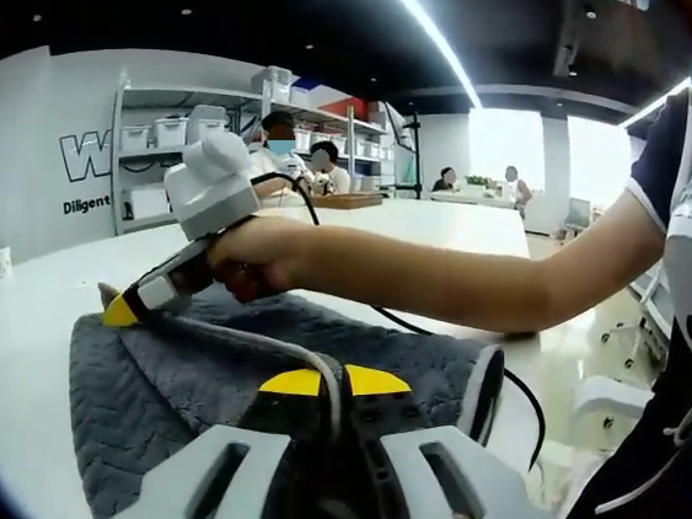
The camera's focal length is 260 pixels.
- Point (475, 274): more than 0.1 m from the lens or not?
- yep
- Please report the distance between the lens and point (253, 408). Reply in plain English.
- The depth is 0.07 m.
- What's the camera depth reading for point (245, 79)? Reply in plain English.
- Looks like 2.54 m.
